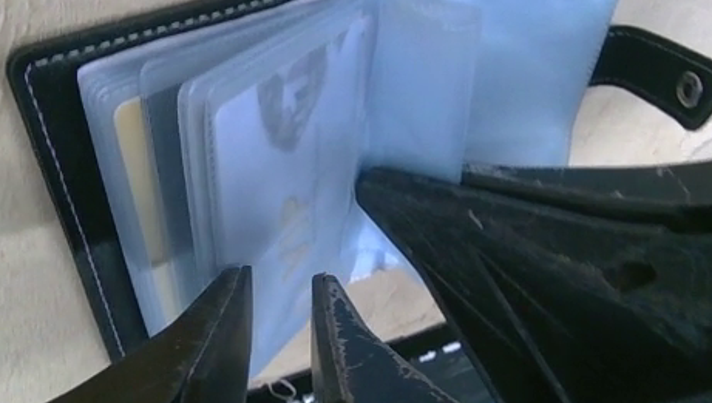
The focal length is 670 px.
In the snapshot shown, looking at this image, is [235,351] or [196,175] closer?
[235,351]

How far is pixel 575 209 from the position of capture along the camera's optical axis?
0.152 meters

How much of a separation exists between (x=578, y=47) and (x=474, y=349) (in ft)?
0.283

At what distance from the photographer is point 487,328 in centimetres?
17.0

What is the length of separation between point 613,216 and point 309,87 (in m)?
0.073

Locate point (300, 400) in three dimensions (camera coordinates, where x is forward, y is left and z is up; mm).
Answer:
(244, 21, -73)

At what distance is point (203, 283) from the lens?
16.1 centimetres

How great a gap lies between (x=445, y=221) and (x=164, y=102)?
0.236ft

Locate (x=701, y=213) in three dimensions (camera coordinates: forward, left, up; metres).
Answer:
(0.135, -0.068, -0.002)

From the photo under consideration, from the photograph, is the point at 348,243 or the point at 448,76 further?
the point at 348,243

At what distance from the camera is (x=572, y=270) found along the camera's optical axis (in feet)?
0.450

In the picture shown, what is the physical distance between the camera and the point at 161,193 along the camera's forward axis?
14.7 centimetres

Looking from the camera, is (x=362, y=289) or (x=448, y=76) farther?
(x=362, y=289)

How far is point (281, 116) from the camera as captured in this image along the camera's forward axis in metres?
0.150

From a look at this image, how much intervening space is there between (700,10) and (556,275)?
5.92 inches

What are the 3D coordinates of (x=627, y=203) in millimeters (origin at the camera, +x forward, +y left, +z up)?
(145, -58, 0)

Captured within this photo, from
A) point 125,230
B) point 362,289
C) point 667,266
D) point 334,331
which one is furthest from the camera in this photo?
point 362,289

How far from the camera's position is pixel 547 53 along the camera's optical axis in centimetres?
18.1

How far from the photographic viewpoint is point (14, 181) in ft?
0.451

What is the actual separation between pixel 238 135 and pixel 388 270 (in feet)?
0.333

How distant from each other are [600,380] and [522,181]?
47 mm

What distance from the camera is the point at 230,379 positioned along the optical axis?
3.94 inches

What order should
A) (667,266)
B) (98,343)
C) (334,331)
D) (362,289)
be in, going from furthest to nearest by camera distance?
1. (362,289)
2. (98,343)
3. (667,266)
4. (334,331)
